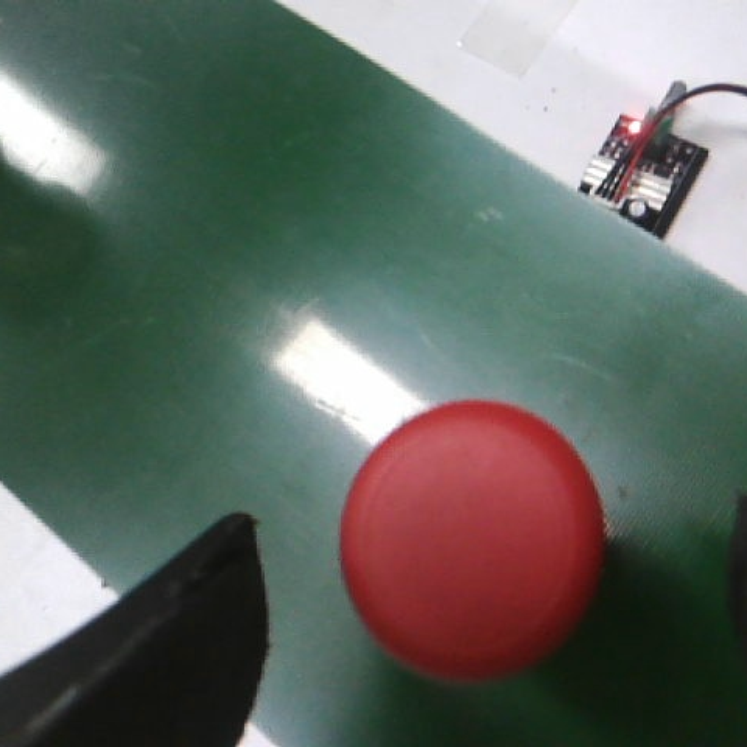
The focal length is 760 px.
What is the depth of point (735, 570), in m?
0.112
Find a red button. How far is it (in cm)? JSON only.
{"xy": [473, 520], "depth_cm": 11.3}
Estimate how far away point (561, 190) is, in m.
0.202
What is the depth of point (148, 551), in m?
0.190
